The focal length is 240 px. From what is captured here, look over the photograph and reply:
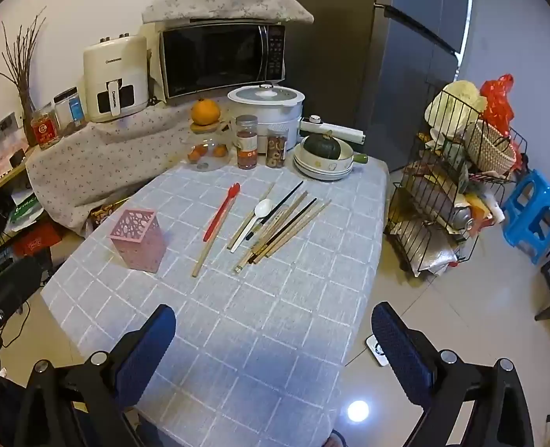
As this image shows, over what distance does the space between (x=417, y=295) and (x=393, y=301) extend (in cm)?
10.4

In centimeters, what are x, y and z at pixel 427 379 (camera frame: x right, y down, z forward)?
(5.1, 5.0, 5.5)

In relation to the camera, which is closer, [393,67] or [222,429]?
[222,429]

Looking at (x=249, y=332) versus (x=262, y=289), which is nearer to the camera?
(x=249, y=332)

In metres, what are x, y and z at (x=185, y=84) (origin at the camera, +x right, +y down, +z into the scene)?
(-0.290, -0.462, 0.660)

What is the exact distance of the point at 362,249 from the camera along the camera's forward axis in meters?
0.49

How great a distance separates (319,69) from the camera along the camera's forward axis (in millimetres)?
883

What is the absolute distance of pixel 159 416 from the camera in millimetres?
236

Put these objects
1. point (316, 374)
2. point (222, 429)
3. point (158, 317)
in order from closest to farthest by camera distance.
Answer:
point (158, 317) → point (222, 429) → point (316, 374)

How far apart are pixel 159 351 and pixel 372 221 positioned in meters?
0.56

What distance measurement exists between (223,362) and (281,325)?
0.363 feet

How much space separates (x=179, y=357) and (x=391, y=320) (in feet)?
1.12

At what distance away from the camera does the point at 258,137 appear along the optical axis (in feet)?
2.15

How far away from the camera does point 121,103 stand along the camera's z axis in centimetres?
60.0

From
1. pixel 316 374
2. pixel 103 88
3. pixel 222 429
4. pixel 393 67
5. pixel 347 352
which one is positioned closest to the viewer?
pixel 222 429

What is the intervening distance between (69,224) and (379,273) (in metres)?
1.14

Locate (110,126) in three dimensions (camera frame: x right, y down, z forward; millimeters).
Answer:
(-551, -337, 627)

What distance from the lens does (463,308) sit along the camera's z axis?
25.78 inches

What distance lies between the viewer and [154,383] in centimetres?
27.4

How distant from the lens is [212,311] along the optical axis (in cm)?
37.5

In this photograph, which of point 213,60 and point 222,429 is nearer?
point 222,429

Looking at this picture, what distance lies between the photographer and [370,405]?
46.6 cm

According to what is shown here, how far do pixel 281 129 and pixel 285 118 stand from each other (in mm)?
49
